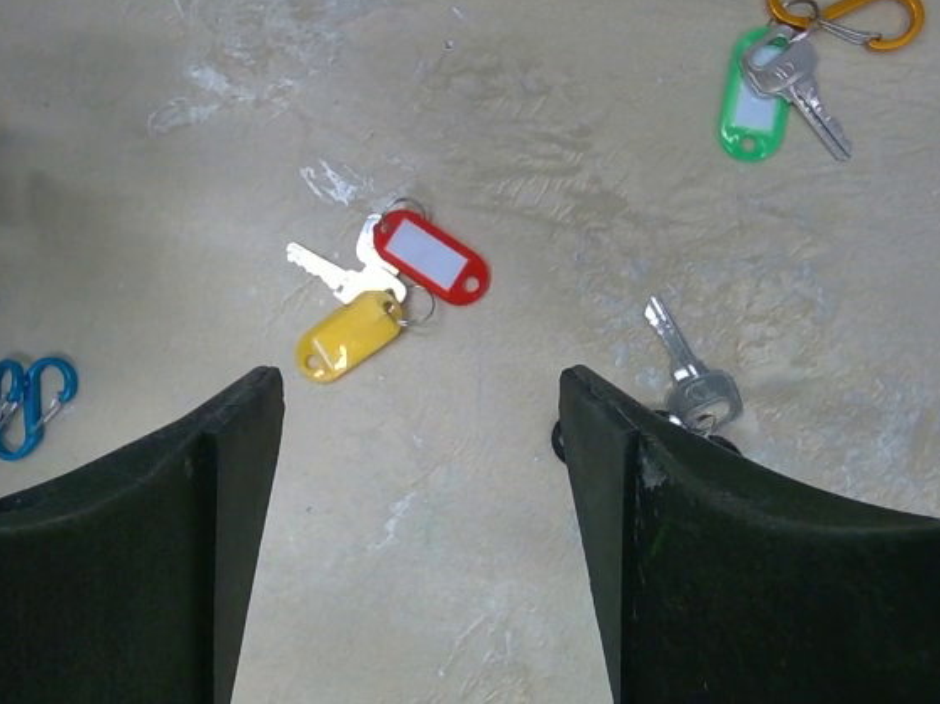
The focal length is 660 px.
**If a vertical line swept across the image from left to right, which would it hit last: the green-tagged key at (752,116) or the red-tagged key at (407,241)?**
the green-tagged key

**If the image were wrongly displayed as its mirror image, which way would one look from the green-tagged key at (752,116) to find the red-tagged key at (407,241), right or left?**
right

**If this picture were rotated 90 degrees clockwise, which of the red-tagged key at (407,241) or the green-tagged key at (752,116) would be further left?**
the red-tagged key

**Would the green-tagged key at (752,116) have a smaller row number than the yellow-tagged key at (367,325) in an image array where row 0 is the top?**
yes

